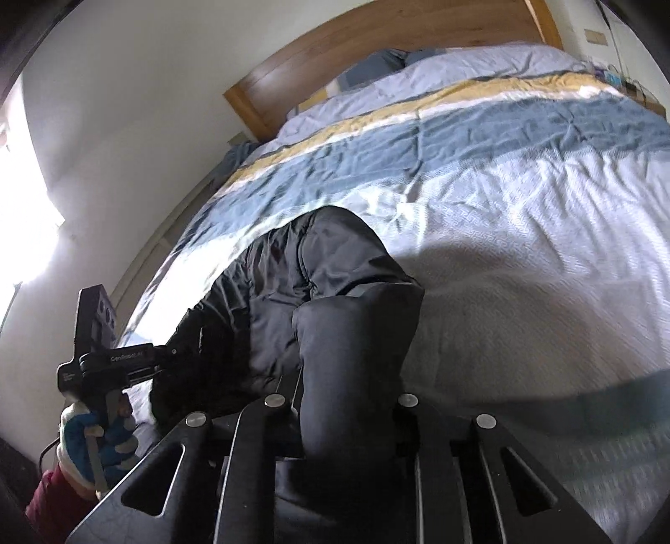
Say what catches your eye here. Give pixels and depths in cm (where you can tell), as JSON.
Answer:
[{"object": "rumpled cover", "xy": [524, 234], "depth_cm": 19.8}, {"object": "wooden headboard", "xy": [377, 47]}, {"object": "dark red sleeve", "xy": [50, 498]}]

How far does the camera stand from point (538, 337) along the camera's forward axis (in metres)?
0.140

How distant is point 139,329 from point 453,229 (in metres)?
0.821

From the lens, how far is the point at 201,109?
1269 millimetres

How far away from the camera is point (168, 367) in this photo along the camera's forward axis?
0.190m

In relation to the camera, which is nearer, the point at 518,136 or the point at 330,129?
the point at 518,136

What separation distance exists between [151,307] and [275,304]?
67.1 centimetres

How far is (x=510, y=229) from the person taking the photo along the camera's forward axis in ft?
0.689

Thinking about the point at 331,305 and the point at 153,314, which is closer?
the point at 331,305

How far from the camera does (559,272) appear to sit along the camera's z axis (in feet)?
0.510

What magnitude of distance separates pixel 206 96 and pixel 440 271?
1805mm

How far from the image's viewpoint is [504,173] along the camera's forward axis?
0.855 ft

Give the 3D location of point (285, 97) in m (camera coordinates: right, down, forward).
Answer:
(-0.296, -1.014, 1.115)

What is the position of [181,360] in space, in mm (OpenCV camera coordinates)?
(-146, 72, 199)

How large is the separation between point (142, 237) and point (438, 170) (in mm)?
1518

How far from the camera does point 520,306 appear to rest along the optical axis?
16.2 centimetres

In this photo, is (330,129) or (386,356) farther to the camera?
(330,129)

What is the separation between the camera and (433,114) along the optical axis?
20.13 inches
